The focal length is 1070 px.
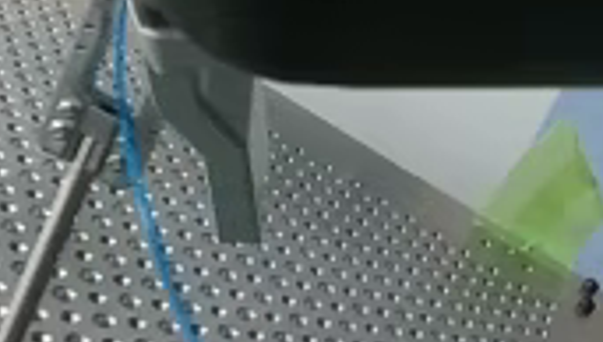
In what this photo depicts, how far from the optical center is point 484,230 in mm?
685

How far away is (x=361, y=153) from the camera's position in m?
0.703

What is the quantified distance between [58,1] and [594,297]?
38.8 cm

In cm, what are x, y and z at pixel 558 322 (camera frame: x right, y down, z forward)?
(15.0, 8.9, 61.8)

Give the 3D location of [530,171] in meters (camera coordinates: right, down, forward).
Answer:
(0.153, 0.000, 0.706)

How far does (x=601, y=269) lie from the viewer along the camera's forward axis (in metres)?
0.867

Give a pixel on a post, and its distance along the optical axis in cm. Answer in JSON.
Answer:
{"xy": [29, 290], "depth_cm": 33.8}

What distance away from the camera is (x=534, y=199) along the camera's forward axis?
70.9 centimetres

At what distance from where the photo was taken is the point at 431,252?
0.622 m

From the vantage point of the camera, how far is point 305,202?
0.606m

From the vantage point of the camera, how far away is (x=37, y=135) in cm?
54.0

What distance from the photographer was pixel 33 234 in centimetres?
46.7

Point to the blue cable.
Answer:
[188,329]

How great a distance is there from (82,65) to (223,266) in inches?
8.51
